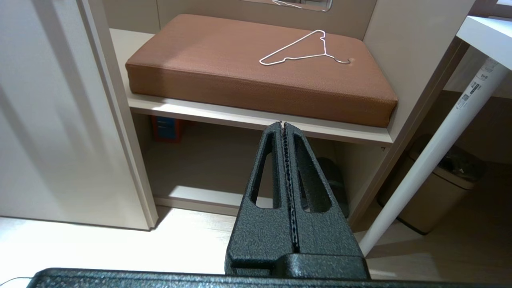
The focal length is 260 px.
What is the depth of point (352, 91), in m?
0.627
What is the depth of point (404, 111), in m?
0.600
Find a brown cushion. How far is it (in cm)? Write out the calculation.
Pixel: (224, 60)
Edge pixels: (138, 50), (389, 85)
Size in pixels = √((389 − 138)² + (85 − 50)²) = 253 px
Actual size ≈ 66.1 cm
Distance = focal length × actual size / size in pixels = 260 × 66.1 / 253 = 67.9 cm
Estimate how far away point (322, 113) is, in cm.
66.0
